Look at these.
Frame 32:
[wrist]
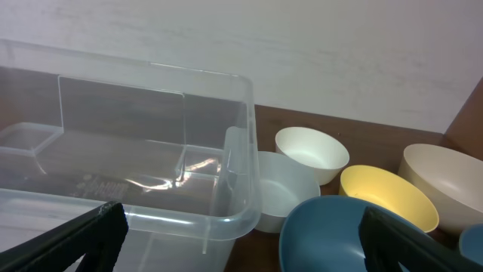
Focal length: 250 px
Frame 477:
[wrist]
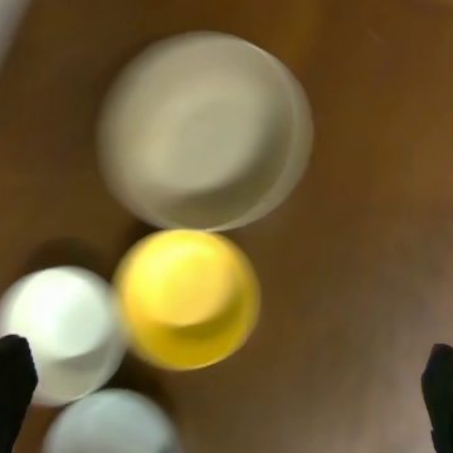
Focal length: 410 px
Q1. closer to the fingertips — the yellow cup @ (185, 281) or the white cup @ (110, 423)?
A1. the yellow cup

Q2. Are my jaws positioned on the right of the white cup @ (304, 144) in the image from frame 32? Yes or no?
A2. no

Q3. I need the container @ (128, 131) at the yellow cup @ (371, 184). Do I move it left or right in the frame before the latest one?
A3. right

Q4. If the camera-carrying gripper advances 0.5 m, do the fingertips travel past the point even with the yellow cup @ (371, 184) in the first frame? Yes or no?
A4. yes

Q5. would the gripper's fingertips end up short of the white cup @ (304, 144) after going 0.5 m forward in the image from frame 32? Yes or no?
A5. no

